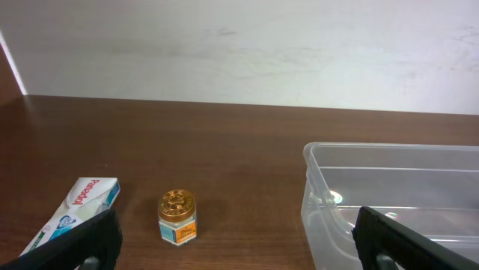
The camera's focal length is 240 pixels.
[request] Is the gap between the gripper fingertips and the box at (93,192) at most 50 centimetres, measured in a straight line?
[reply] Yes
[request] If we want the gripper farther from the gold lid, do we nudge it right or left?
[reply] Right
[request] Should the robot move its gripper left or right to line up with the container at (415,181)?
[reply] Right
[request] Does forward motion of 9 centimetres put the gripper's fingertips on the far side of the point level with the container at (415,181)?
[reply] No
